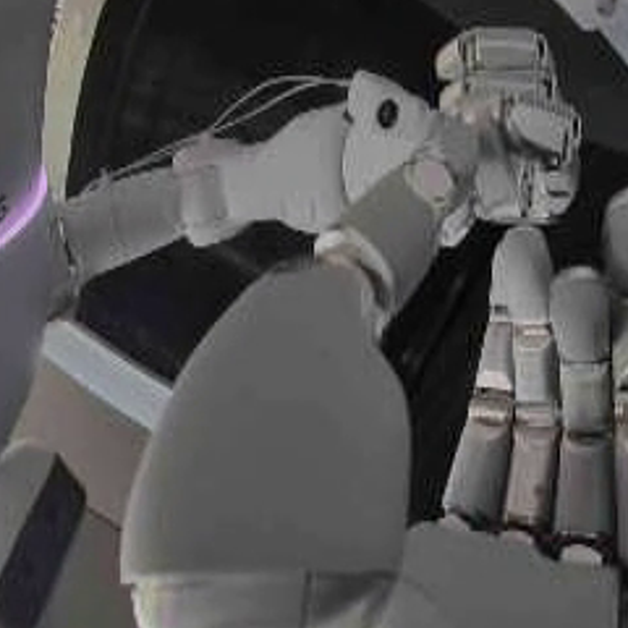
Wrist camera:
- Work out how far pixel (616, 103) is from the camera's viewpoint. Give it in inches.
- around 12.3 in
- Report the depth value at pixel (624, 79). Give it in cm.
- around 25.2 cm
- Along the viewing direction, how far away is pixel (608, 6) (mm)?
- around 152 mm
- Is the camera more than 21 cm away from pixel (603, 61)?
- yes
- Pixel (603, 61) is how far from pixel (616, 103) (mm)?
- around 92 mm
